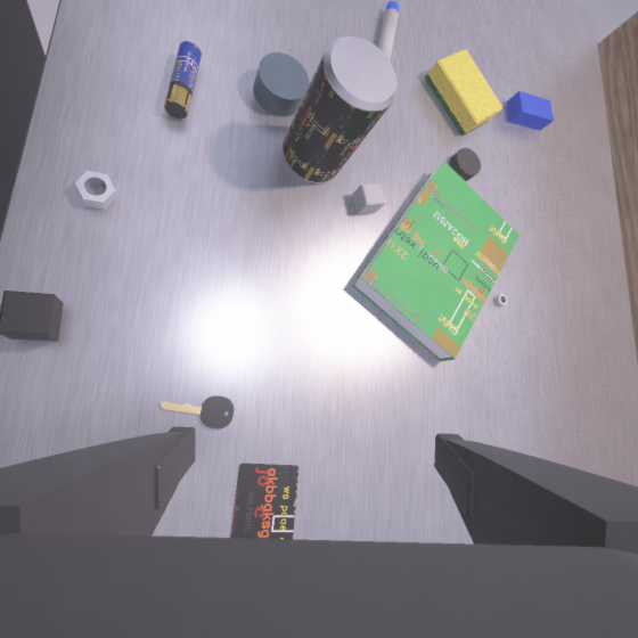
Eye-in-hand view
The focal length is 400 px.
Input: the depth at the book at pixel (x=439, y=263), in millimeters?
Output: 431
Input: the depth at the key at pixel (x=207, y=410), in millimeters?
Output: 337
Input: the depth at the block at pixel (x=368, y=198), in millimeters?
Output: 415
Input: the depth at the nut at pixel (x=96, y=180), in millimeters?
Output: 335
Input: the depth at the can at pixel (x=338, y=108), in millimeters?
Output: 318
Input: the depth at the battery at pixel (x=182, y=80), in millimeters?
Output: 367
